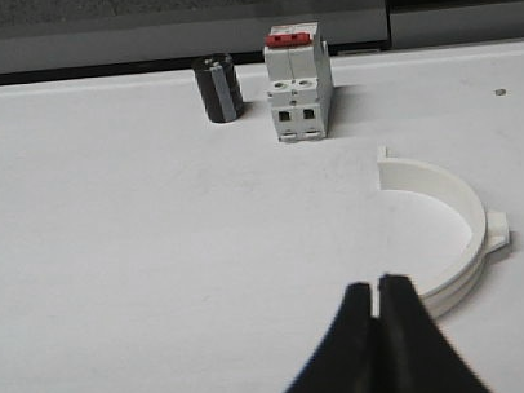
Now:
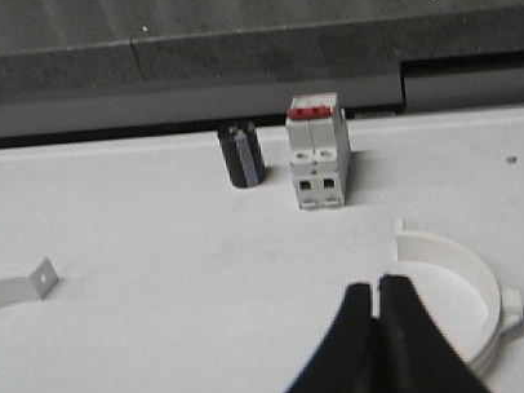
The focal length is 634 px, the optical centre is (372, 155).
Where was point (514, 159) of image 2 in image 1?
[503, 91]
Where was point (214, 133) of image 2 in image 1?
[191, 70]
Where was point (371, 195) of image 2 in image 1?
[353, 128]
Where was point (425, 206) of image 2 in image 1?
[409, 138]
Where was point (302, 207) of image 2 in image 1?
[281, 139]
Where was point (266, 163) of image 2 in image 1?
[245, 98]
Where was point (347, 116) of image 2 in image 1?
[330, 52]
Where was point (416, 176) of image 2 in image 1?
[401, 110]
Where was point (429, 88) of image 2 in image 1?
[415, 23]
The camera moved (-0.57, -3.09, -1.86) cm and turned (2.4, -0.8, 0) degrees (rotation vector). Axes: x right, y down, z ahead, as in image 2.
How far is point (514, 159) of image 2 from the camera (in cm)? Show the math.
In image 1: (503, 91)
Lens distortion: small
With the camera's turn undone = (503, 91) rotated by (-2.4, 0.8, 0) degrees = (512, 118)
Disparity in y = 118 - 159 = -41 px
Pixels from centre = 118 - 155 = -37 px
Depth = (focal length * move down - pixels from centre * move ahead) / disparity = (634 * (-3.09) - (-37) * (-1.86)) / (-41) = (-1959.06 - 68.82) / (-41) = -2027.88 / (-41) = 49.5 cm
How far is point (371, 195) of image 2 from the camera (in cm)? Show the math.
In image 1: (353, 128)
Lens distortion: small
With the camera's turn undone = (353, 128) rotated by (-2.4, 0.8, 0) degrees = (362, 155)
Disparity in y = 155 - 195 = -40 px
Pixels from centre = 155 - 155 = 0 px
Depth = (focal length * move down - pixels from centre * move ahead) / disparity = (634 * (-3.09) - 0 * (-1.86)) / (-40) = (-1959.06 - 0) / (-40) = -1959.06 / (-40) = 49.0 cm
